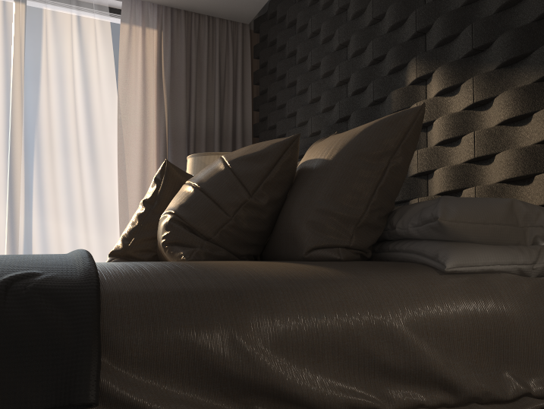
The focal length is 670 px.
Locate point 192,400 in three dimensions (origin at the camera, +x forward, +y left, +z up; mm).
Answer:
(1329, 156, -385)

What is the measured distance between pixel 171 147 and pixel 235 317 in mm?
3608

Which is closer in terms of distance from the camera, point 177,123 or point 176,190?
point 176,190

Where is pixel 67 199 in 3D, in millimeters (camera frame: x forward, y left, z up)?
(4556, 1329, 30)

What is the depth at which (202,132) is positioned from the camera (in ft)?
16.3

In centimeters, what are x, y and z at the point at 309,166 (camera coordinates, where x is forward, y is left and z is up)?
(207, -12, 12)

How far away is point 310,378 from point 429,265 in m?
0.54

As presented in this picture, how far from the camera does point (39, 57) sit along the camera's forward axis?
4528mm

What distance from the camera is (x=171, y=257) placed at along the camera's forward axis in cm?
201

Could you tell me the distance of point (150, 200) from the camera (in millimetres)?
2480

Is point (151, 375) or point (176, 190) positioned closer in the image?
point (151, 375)

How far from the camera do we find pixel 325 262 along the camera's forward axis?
5.69 feet

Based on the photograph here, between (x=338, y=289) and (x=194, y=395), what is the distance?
390 millimetres

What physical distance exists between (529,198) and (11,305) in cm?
156

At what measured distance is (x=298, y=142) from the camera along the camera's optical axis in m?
2.05

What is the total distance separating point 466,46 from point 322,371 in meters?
1.51

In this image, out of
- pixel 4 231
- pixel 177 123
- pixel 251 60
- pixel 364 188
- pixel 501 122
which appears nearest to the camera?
pixel 364 188

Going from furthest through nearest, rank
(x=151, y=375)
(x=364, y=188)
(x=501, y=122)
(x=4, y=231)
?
(x=4, y=231)
(x=501, y=122)
(x=364, y=188)
(x=151, y=375)

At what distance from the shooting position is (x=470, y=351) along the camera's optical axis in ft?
4.98

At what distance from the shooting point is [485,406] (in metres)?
1.45

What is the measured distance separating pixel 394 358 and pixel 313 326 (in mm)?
200

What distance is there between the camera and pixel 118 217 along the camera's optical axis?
4691mm

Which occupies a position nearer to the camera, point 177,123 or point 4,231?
point 4,231
